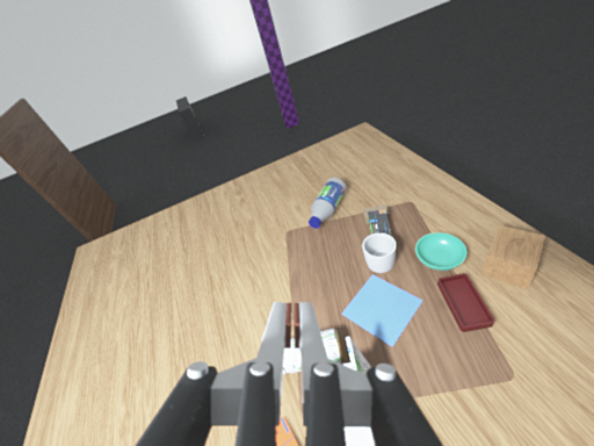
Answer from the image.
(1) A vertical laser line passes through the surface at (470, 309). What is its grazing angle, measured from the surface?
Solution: about 90°
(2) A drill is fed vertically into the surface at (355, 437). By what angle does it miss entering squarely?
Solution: about 0°
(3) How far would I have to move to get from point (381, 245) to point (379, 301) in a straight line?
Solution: about 124 mm
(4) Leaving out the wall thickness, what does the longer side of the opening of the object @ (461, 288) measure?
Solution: about 93 mm
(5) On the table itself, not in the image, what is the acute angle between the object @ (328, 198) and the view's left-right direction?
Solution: about 62°
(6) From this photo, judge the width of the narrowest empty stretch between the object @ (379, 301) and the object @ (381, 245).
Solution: about 10 mm
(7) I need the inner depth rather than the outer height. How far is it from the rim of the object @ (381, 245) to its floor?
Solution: about 52 mm
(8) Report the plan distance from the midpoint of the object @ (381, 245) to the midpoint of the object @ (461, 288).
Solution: about 168 mm
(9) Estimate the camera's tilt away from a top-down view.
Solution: about 48°
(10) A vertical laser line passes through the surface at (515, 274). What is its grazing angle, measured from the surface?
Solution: about 0°
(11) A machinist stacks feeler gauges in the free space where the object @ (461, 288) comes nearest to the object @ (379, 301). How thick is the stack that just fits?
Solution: about 37 mm
